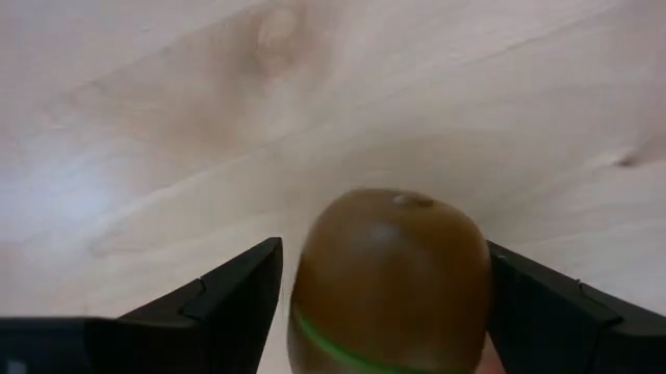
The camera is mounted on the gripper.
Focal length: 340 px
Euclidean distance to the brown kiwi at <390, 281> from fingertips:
3.3 centimetres
